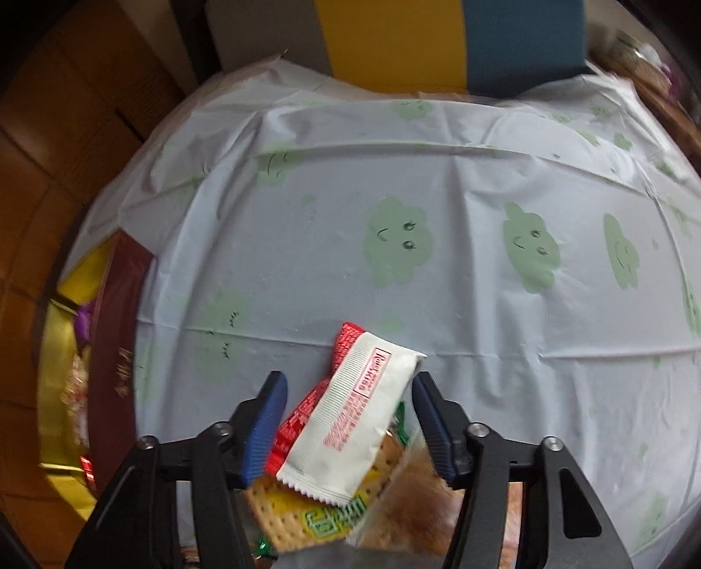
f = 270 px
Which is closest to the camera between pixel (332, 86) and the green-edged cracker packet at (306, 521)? The nearer one is the green-edged cracker packet at (306, 521).
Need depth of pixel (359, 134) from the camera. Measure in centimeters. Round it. Approximately 21 centimeters.
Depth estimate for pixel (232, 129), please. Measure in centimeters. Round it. It's about 27 centimeters away.
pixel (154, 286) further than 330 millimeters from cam No
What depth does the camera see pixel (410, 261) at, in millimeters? The depth is 159 millimeters.
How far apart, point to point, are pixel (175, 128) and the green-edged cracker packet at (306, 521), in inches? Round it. That's roughly 21 inches.
